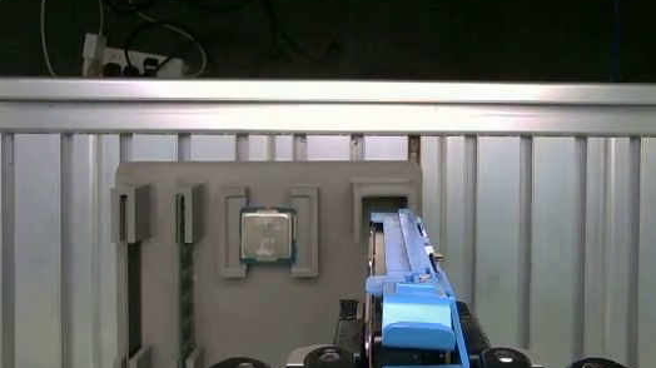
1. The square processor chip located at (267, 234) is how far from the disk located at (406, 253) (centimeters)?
Around 16.0 cm.
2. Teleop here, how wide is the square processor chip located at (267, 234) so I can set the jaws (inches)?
It measures about 1.4 in.
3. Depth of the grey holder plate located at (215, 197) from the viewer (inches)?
About 13.0 in.
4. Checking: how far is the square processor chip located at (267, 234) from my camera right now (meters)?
0.322 m from the camera.
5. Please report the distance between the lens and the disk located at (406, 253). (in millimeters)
Its depth is about 187 mm.
